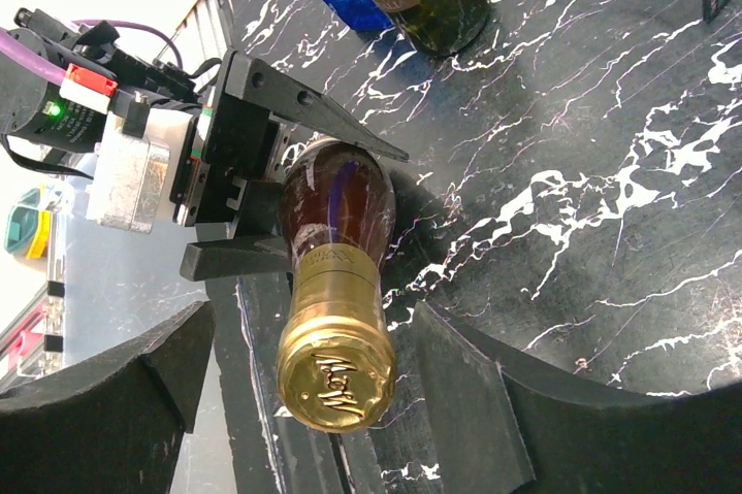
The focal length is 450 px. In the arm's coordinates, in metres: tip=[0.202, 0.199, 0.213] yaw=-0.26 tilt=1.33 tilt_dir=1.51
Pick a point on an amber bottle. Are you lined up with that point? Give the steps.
Amber bottle: at (337, 362)
Going straight down, the gripper lands at: (504, 367)
Offset right in the image ≈ 0.032 m (as if seen from straight overhead; perspective puts the point's pixel left of the landing spot)
Offset up in the image ≈ -0.024 m
Image right, in the arm's axes = (cos(yaw), sin(yaw)) = (cos(-0.26), sin(-0.26)) = (0.966, -0.257)
Image up, in the arm's axes = (-sin(yaw), cos(yaw)) = (0.257, 0.966)
Move = offset right · image right + offset up · image up = 0.032 · (0.966, -0.257) + (-0.024) · (0.257, 0.966) = (0.025, -0.031) m
Target = tip + move = (0.202, 0.199) + (0.025, -0.031) = (0.227, 0.168) m
Distance to move = √(0.025² + (-0.031)²) = 0.040 m
Lined up (within 0.02 m)? 0.040 ≥ 0.02, so no
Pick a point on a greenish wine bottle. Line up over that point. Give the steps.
Greenish wine bottle: at (441, 24)
Going straight down, the gripper lands at: (504, 367)
Offset right in the image ≈ 0.007 m (as if seen from straight overhead; perspective puts the point's pixel left of the landing spot)
Offset up in the image ≈ 0.267 m
Image right, in the arm's axes = (cos(yaw), sin(yaw)) = (cos(-0.26), sin(-0.26)) = (0.966, -0.257)
Image up, in the arm's axes = (-sin(yaw), cos(yaw)) = (0.257, 0.966)
Move = offset right · image right + offset up · image up = 0.007 · (0.966, -0.257) + 0.267 · (0.257, 0.966) = (0.075, 0.256) m
Target = tip + move = (0.202, 0.199) + (0.075, 0.256) = (0.277, 0.455) m
Distance to move = √(0.075² + 0.256²) = 0.267 m
Lined up already (within 0.02 m)? 0.267 ≥ 0.02, so no
